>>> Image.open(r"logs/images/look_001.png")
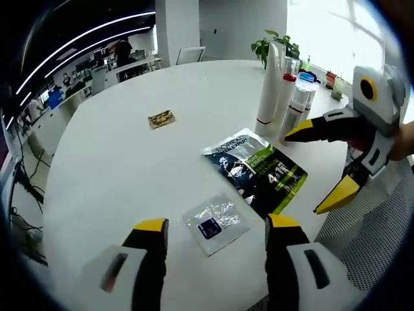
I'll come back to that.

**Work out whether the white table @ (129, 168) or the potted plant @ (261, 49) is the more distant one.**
the potted plant

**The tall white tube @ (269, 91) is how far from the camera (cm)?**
The tall white tube @ (269, 91) sits about 19.8 cm away.

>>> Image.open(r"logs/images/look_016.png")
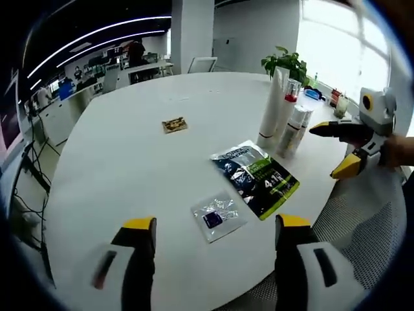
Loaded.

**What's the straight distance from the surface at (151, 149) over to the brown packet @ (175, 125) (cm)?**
Looks like 11.0 cm.

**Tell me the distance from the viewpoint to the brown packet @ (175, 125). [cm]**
36.8 cm, roughly.

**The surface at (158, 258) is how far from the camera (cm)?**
The depth is 13.6 cm.

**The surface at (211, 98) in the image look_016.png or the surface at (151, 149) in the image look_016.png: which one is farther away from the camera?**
My answer is the surface at (211, 98) in the image look_016.png.

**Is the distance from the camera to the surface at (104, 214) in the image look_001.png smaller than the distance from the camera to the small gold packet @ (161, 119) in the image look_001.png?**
yep

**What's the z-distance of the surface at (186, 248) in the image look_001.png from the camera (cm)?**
The camera is 13.3 cm from the surface at (186, 248) in the image look_001.png.

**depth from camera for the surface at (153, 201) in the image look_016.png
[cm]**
Estimated at 20.0 cm.

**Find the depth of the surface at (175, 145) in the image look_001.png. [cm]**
The camera is 25.4 cm from the surface at (175, 145) in the image look_001.png.

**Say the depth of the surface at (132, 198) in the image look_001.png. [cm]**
Approximately 17.7 cm.

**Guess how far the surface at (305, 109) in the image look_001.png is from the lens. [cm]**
Approximately 20.2 cm.

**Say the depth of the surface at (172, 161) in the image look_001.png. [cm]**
22.6 cm from the camera.

